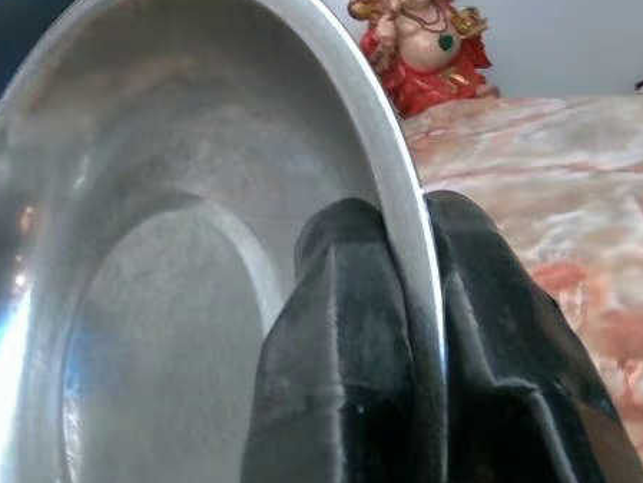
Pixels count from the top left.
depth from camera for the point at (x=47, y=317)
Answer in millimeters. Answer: 190 mm
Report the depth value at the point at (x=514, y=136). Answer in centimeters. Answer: 71.1 cm
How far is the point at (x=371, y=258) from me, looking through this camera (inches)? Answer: 2.8 in
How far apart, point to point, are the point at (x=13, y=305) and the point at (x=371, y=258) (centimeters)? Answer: 16.9 cm
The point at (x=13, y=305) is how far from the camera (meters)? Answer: 0.195 m
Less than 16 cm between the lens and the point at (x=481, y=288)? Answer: yes
